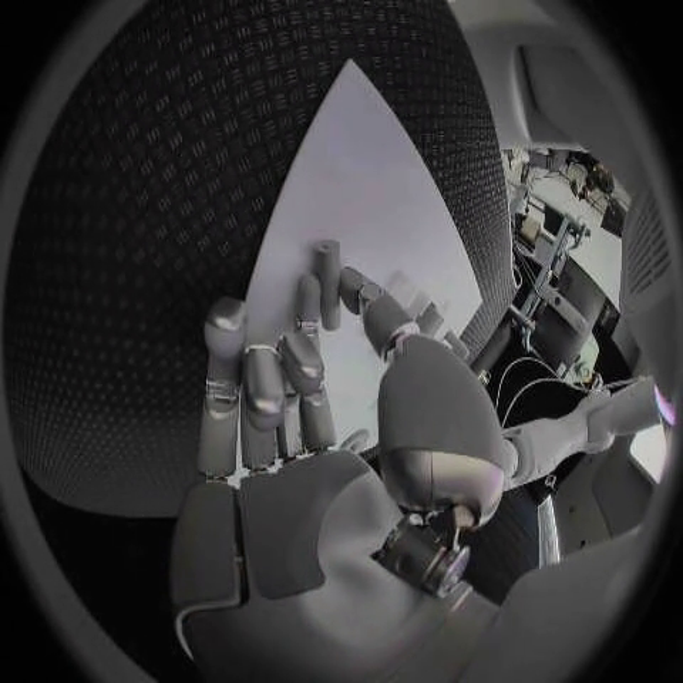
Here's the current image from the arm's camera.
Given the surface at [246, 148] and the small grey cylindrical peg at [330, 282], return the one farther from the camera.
That would be the small grey cylindrical peg at [330, 282].
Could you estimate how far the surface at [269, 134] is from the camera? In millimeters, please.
70mm or so.
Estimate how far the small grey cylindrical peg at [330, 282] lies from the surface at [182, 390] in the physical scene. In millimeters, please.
roughly 133mm
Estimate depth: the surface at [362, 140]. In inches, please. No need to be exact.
3in from the camera.
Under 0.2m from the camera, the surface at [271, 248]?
yep
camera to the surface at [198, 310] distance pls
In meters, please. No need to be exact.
Roughly 0.10m from the viewpoint.
